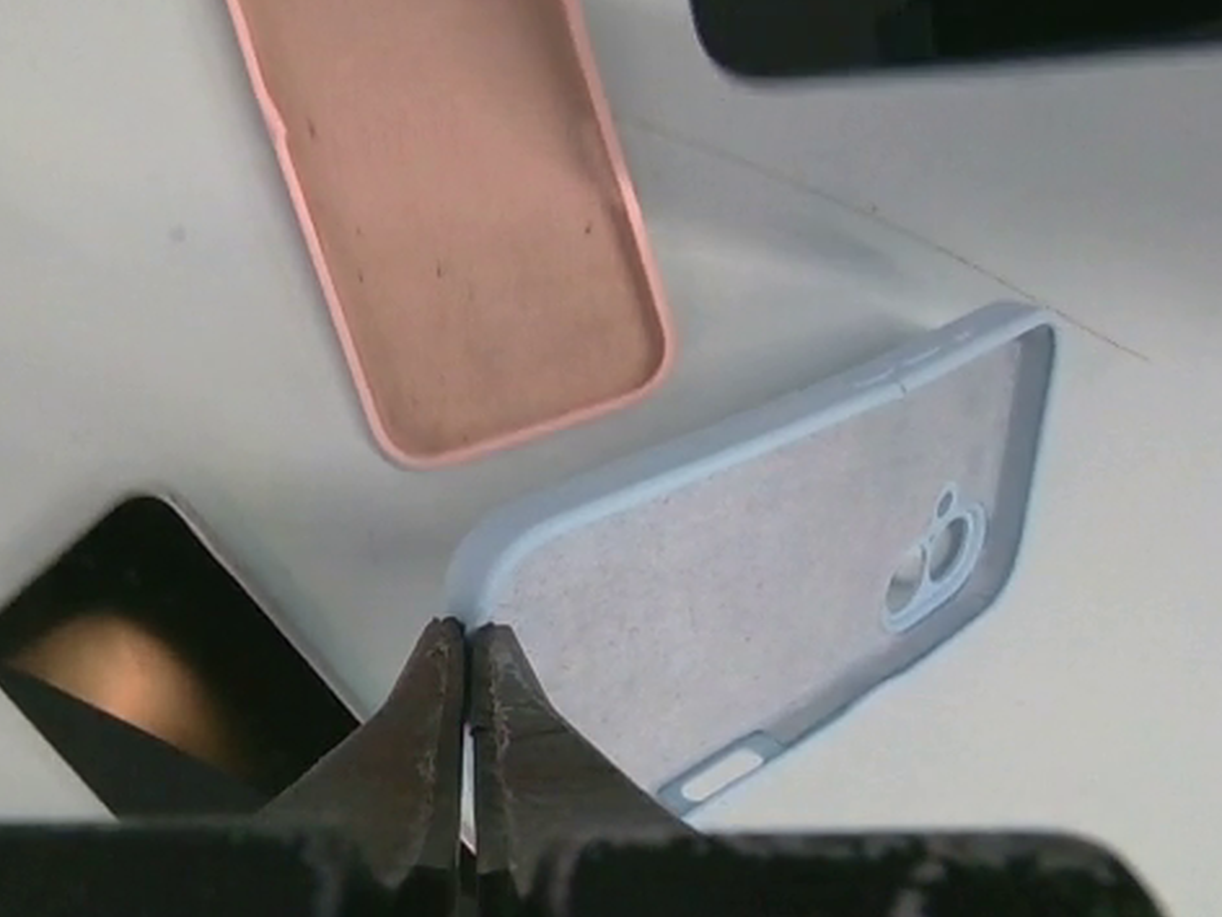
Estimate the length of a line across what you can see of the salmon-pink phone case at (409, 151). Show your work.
Real size ≈ 7.7 cm
Edge pixels: (289, 189), (602, 91)
Size in the image = √((602 − 289)² + (189 − 91)²) = 328 px
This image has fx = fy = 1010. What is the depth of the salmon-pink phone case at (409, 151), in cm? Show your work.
Depth = focal length × real size ÷ size in the image = 1010 × 7.7 ÷ 328 = 23.7 cm
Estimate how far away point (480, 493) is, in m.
0.252
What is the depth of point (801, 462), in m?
0.193
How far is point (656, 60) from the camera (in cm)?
23.4
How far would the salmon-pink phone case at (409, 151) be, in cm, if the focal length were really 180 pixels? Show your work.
Depth = focal length × real size ÷ size in the image = 180 × 7.7 ÷ 328 = 4.2 cm
